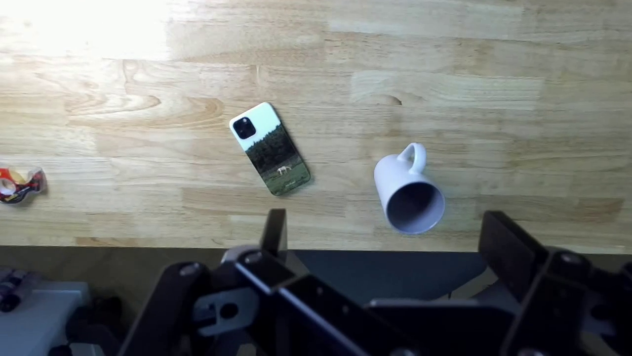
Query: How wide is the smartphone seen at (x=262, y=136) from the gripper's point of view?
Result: Around 7.3 centimetres
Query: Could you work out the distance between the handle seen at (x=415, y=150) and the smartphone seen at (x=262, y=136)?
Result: Around 23.6 centimetres
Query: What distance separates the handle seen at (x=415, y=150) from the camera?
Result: Around 49.9 centimetres
